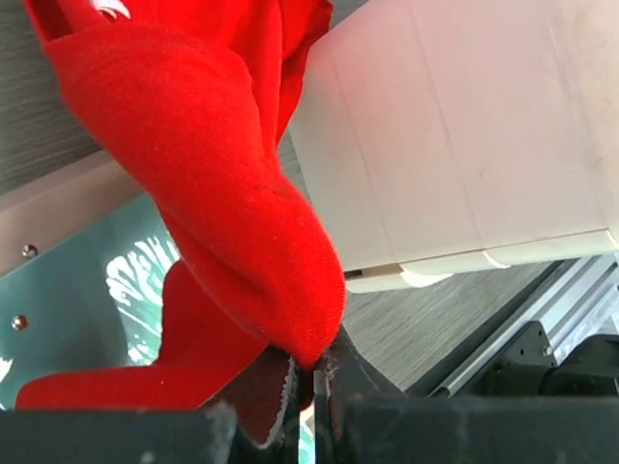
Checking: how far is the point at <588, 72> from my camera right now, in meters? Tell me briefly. Looks like 0.252 meters.
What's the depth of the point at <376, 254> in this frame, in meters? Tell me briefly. Maybe 0.403 meters.
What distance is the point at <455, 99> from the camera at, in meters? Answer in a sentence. I'd estimate 0.313 meters.
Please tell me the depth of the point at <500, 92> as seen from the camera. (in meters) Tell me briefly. About 0.290 meters from the camera.
